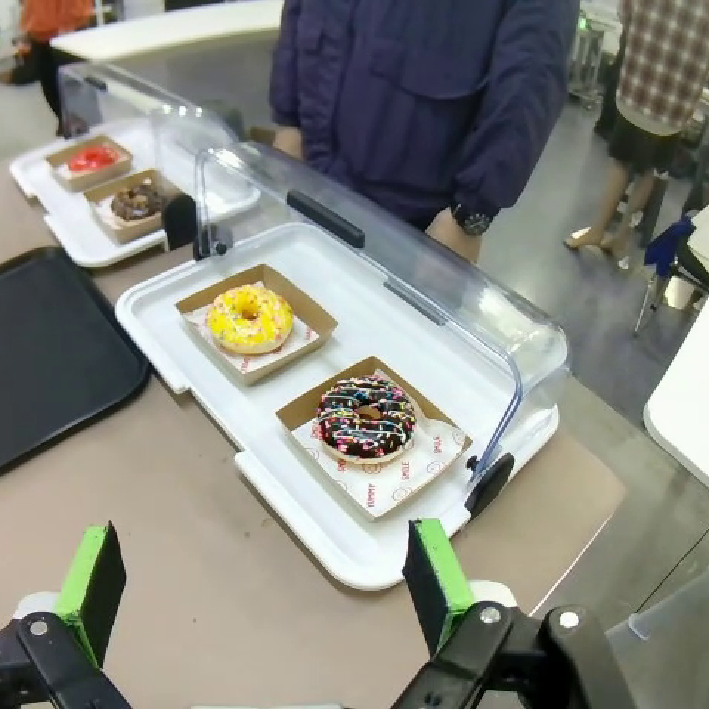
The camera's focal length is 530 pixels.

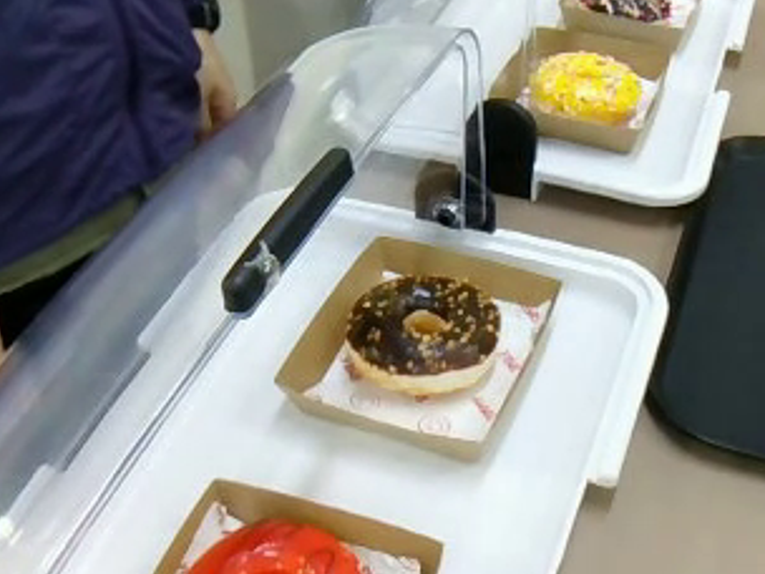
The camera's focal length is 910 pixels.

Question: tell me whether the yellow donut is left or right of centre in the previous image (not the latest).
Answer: left

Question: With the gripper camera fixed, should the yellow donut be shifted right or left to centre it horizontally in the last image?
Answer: left

